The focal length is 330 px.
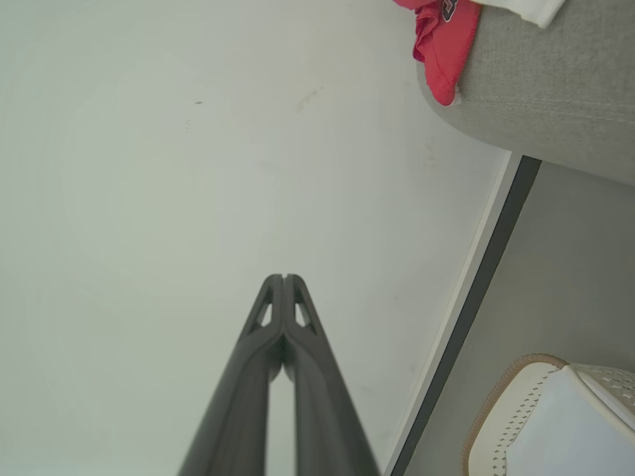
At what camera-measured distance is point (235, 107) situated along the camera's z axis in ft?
1.645

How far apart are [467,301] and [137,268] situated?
67.0cm

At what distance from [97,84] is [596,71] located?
0.566 m

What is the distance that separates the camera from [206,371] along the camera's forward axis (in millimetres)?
684

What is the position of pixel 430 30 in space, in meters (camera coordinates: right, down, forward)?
(0.099, -0.183, 0.301)

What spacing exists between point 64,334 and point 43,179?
325 millimetres

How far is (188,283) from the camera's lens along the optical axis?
59.7 centimetres

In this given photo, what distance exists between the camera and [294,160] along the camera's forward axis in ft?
1.786

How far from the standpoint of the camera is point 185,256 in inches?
22.72

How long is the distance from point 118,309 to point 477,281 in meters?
0.730

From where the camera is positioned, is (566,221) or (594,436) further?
(566,221)

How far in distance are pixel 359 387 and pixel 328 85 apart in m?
0.650

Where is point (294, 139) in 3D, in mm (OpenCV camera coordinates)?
(-40, -159, 532)

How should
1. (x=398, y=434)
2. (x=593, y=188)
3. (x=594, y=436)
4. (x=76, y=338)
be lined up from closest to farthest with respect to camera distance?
(x=594, y=436)
(x=593, y=188)
(x=76, y=338)
(x=398, y=434)

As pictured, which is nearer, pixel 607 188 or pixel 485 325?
pixel 607 188

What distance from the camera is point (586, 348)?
1.627 ft

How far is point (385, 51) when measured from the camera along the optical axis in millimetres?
505

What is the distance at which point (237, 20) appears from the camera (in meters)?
0.461

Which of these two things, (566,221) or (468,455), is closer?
(468,455)

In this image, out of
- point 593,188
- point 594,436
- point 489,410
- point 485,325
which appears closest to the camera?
point 594,436

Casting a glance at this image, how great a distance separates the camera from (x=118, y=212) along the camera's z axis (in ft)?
1.734

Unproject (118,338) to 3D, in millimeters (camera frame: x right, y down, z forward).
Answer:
(-420, 211, 619)

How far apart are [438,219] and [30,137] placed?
2.304 feet
